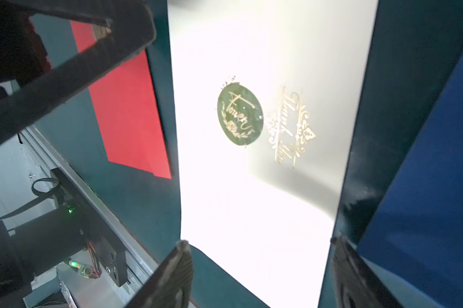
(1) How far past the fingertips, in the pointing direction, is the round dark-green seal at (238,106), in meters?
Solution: It's 0.046 meters.
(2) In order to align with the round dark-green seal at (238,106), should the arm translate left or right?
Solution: My answer: left.
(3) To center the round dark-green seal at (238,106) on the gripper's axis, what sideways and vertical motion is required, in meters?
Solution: You'd move 0.010 meters left and 0.043 meters up.
